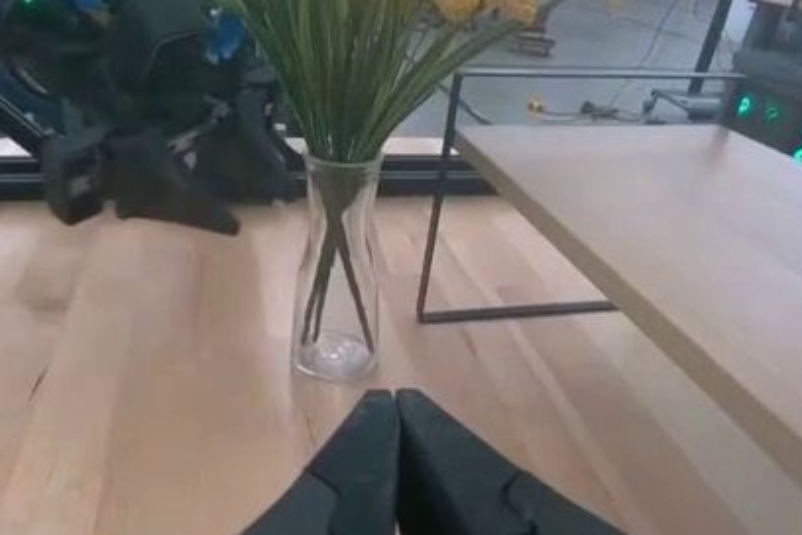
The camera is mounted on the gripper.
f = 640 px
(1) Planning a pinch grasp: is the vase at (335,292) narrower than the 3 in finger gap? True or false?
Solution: true
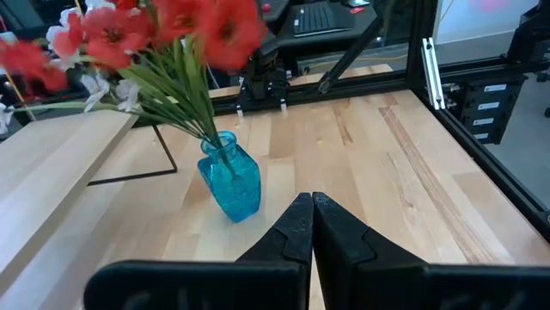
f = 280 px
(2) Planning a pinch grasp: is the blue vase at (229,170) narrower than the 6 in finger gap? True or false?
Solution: true
